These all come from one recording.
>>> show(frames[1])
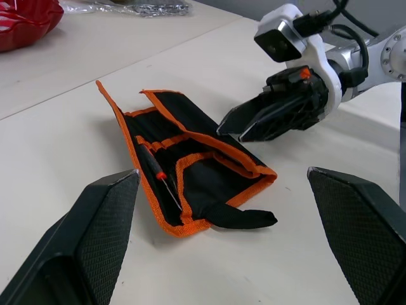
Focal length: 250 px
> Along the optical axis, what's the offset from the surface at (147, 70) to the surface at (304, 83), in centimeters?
-16.8
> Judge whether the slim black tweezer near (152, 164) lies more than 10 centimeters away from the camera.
yes
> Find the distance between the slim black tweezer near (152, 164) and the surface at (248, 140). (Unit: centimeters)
9.6
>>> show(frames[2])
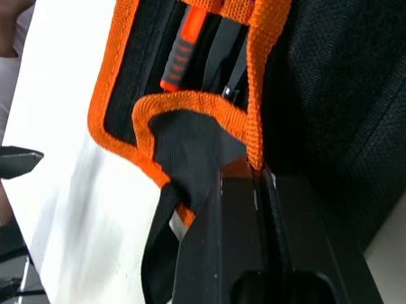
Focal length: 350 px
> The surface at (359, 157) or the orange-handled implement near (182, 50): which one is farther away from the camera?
orange-handled implement near (182, 50)
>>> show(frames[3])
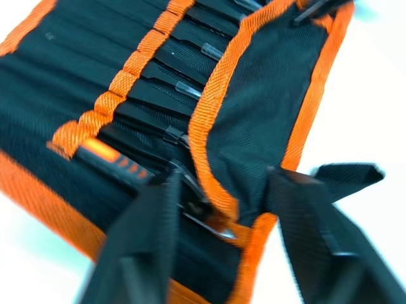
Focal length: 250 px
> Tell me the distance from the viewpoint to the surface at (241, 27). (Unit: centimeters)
14.5
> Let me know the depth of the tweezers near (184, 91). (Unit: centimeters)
12.8
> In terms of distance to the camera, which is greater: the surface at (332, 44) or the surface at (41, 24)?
surface at (332, 44)
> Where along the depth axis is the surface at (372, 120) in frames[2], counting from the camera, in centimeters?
8.2
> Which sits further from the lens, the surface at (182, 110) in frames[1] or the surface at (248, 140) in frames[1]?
surface at (182, 110) in frames[1]
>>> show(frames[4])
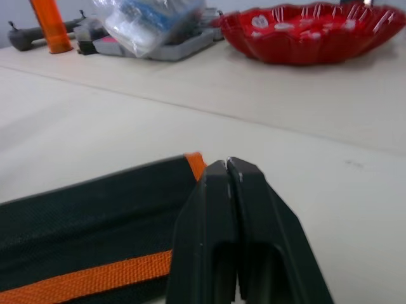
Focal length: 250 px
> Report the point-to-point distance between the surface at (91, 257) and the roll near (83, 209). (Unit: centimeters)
3.2
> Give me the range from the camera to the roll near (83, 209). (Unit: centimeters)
13.8
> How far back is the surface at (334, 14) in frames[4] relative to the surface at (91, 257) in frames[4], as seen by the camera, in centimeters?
31.3
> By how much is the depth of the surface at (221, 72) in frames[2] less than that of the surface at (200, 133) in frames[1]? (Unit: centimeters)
12.2
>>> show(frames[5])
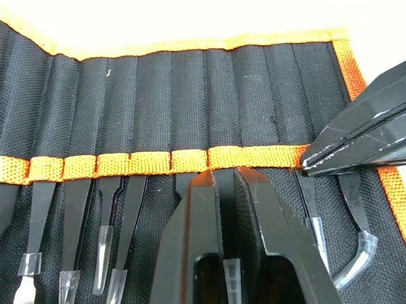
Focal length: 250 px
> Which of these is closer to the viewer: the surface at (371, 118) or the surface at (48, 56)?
surface at (371, 118)
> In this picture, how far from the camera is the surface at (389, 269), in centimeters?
9.1
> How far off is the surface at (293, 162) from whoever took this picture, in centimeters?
10.7
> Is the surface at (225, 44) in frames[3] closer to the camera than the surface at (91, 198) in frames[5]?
no
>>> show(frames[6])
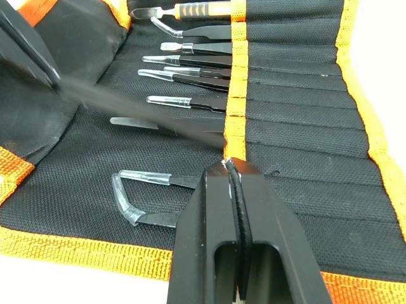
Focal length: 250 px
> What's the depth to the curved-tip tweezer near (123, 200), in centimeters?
10.5
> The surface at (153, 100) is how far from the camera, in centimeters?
14.7
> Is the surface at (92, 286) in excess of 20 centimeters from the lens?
no
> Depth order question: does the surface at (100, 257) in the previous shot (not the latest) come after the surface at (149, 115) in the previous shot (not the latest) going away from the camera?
no
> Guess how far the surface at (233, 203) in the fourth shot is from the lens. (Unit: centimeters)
6.8
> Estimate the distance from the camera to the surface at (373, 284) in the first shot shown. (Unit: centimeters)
6.4
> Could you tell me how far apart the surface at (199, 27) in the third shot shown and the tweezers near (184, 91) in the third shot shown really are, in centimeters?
4.6
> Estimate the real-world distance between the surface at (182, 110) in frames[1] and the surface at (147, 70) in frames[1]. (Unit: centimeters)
16.3
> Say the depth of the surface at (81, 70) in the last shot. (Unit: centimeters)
15.7
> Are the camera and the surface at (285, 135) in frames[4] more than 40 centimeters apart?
no
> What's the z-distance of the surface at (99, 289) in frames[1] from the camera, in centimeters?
6.4
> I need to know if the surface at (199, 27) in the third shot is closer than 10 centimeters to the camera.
no
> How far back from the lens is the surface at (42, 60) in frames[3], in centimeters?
12.7
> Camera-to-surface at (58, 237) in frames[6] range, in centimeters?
9.7
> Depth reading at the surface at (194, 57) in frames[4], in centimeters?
42.8
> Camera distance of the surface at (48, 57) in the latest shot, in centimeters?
11.9
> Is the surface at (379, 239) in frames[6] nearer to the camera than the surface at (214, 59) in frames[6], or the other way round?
surface at (379, 239) in frames[6]
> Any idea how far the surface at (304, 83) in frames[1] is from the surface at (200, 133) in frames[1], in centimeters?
11.2
